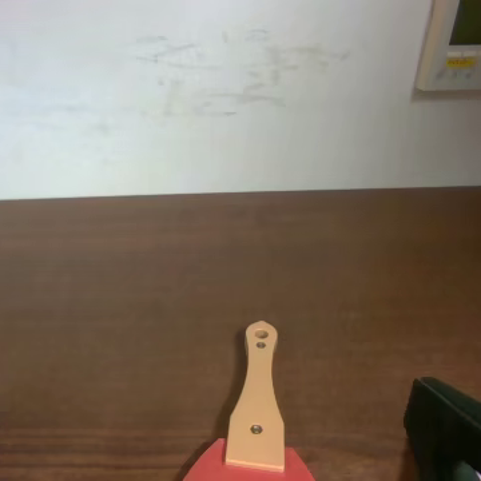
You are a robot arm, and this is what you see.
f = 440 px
To be in line with the orange scraper, the fingertips should slide 3.0 centimetres right.
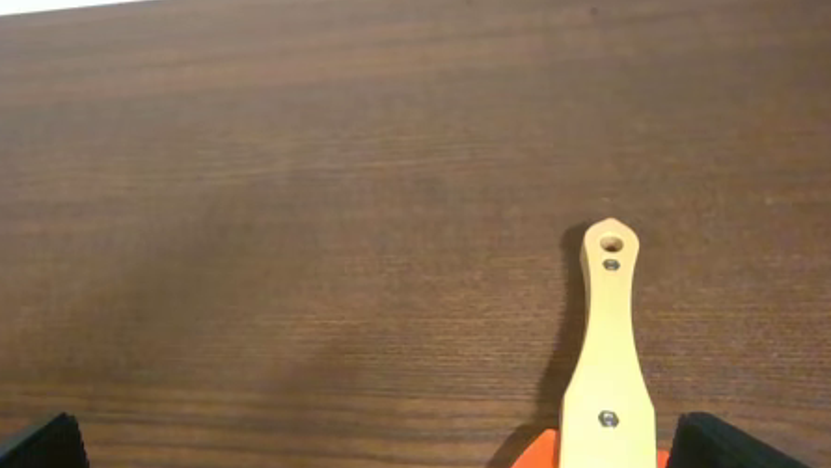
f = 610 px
To be in line with the wooden handle at (608, 416), the fingertips should slide 9.2 centimetres right.
